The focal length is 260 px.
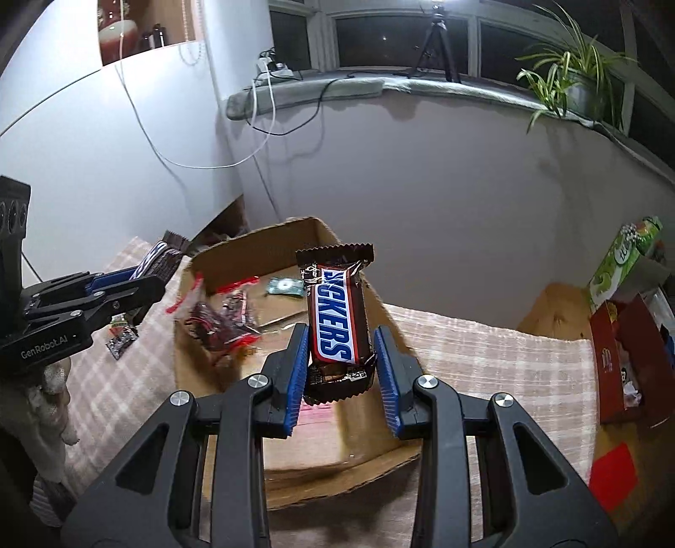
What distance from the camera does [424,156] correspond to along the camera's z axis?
496 millimetres

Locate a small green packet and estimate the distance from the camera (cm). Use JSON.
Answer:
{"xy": [287, 287], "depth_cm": 28.7}

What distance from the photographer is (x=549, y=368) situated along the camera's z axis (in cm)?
18.9

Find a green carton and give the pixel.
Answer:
(620, 261)

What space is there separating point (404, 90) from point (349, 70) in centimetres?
86.5

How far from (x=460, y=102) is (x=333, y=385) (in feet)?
1.71

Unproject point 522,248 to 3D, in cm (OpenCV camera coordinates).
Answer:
(45.6, -4.6, 53.3)

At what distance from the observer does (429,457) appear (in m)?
0.05

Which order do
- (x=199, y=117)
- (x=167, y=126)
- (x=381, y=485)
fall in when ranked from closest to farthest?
(x=381, y=485) < (x=167, y=126) < (x=199, y=117)

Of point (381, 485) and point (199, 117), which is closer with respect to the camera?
point (381, 485)

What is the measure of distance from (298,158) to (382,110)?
254mm

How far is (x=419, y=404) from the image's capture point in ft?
0.23

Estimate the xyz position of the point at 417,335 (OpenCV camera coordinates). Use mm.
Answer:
(78, 68, 244)

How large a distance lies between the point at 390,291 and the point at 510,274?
37.6cm

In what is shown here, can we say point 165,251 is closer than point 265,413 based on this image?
No

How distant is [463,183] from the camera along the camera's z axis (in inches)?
19.64

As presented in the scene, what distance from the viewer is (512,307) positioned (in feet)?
2.18

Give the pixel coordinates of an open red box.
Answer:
(612, 350)

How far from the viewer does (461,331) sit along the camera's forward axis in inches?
9.42

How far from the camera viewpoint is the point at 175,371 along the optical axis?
0.540 ft
